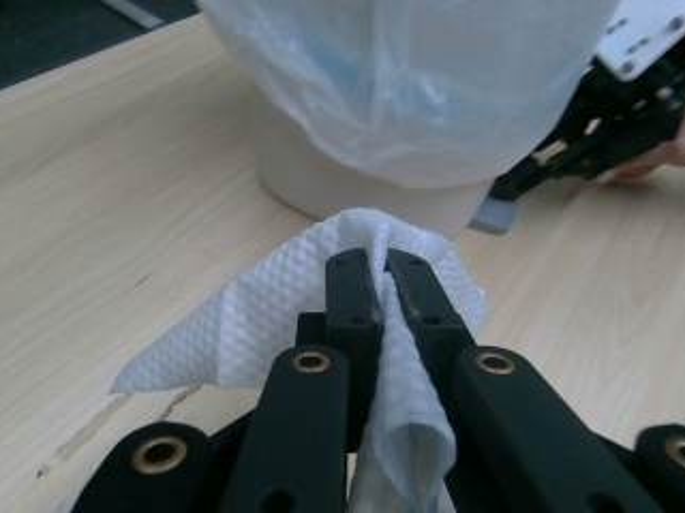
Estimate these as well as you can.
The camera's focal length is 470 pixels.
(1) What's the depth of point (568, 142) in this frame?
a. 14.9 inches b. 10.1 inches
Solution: a.
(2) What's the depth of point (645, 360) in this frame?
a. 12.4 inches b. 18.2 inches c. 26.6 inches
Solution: a.
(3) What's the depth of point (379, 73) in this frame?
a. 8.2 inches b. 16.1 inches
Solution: a.
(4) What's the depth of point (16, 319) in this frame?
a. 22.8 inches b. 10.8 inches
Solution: b.
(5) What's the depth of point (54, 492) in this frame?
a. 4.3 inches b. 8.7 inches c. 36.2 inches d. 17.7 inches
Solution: b.
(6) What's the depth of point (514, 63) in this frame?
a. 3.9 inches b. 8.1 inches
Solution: b.
